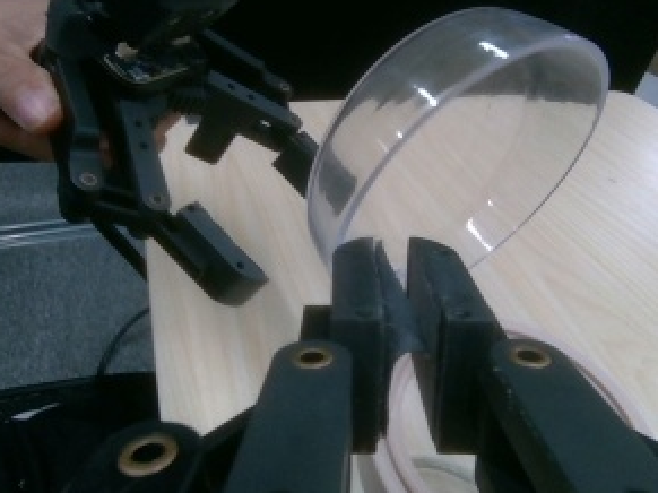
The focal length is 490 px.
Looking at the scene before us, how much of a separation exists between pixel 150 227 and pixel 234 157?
23.6 centimetres

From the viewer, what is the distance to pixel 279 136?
0.233 meters

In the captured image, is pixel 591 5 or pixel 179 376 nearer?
pixel 179 376

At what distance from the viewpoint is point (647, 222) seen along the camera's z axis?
14.95 inches

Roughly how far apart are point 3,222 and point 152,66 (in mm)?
1381

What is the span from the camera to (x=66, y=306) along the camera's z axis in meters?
1.125

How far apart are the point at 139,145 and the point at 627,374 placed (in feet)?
0.874

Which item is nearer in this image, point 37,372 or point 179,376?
point 179,376

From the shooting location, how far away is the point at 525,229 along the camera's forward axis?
1.172ft

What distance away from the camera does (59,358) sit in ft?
3.348

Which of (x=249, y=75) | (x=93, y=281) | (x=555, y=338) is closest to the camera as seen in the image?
(x=249, y=75)

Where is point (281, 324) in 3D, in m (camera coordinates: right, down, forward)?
(-0.025, 0.042, 0.269)

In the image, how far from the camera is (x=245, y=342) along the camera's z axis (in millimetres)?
257

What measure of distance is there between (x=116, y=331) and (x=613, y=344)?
1029mm

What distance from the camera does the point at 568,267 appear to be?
328mm

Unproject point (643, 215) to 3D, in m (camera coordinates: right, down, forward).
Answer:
(0.255, -0.025, 0.387)

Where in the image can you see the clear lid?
(455,143)

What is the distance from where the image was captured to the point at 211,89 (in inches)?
8.55
